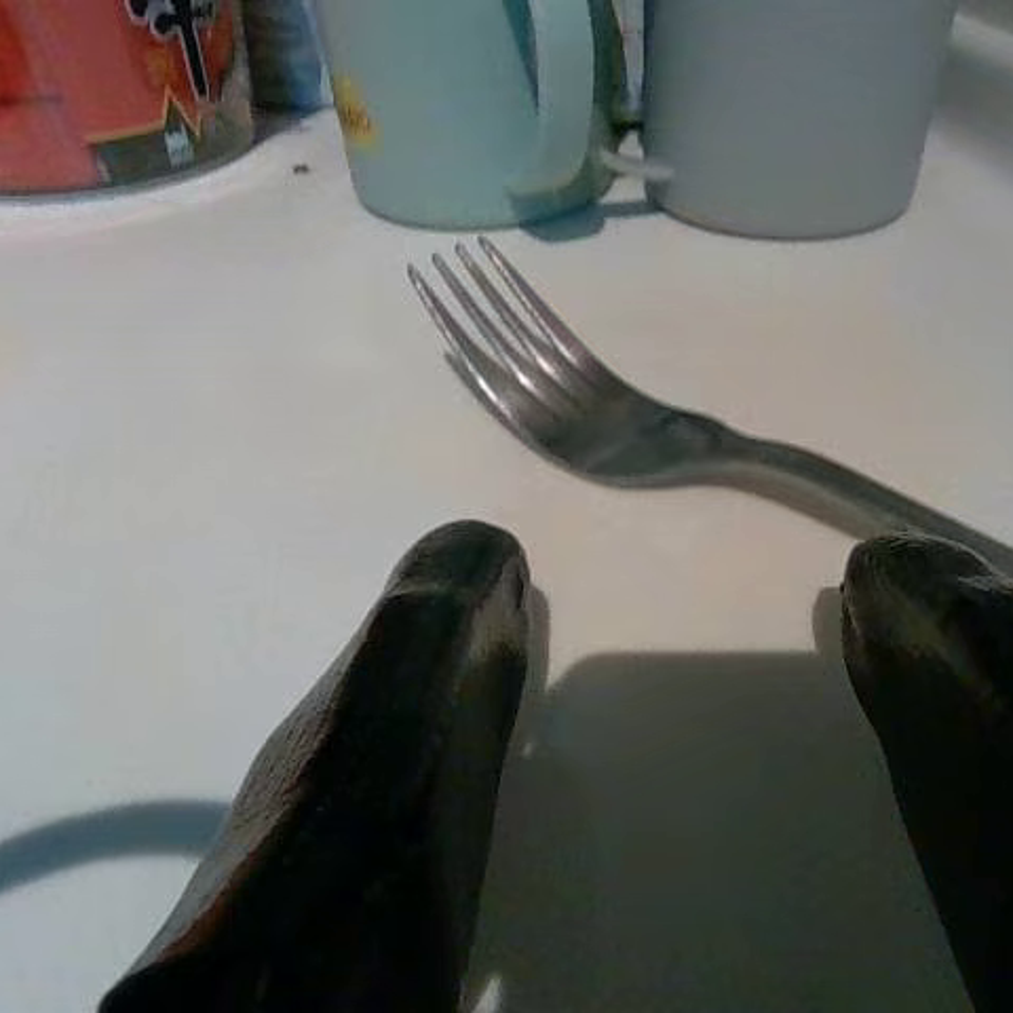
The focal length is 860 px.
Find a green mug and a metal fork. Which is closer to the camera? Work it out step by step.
Green mug: at (478, 106), depth ≈ 21.2 cm
Metal fork: at (528, 368), depth ≈ 16.9 cm
Comparison: 16.9 < 21.2
Answer: metal fork
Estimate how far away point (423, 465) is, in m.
0.151
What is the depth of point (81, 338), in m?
0.191
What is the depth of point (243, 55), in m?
0.288
